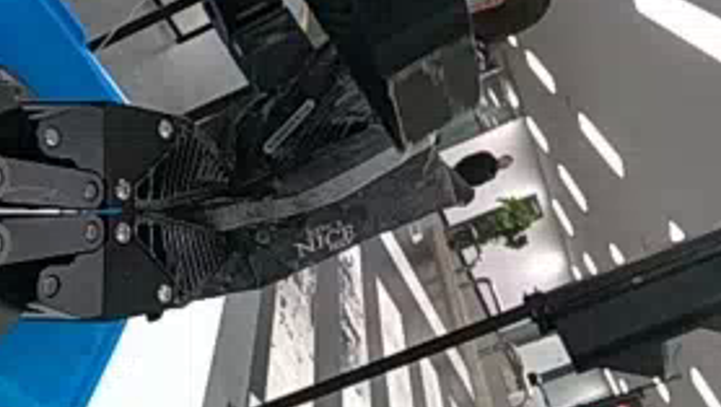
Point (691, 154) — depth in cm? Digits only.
415
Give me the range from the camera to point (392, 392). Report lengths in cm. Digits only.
389
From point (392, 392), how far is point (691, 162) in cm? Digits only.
290
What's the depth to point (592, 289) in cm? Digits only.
177
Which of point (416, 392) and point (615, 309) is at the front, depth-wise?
point (615, 309)
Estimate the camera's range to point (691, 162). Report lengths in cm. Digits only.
420
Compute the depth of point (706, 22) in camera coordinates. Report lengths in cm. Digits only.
322
